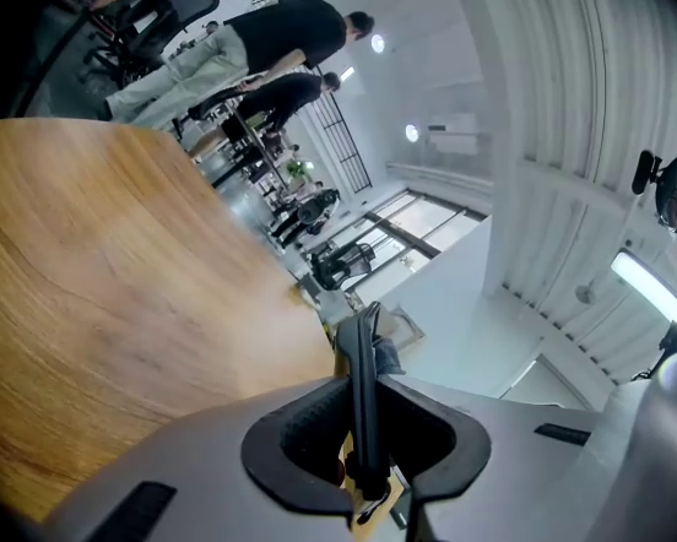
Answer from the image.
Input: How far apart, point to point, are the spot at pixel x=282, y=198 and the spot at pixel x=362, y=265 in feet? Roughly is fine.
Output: 13 feet
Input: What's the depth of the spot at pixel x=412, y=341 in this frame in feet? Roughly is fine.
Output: 8 feet
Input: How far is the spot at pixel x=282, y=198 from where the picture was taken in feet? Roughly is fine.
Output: 17 feet
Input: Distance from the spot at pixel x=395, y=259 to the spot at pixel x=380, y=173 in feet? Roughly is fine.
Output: 13 feet
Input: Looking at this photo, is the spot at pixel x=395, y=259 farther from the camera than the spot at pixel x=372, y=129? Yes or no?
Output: no
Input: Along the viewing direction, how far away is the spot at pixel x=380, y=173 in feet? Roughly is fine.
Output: 21 feet
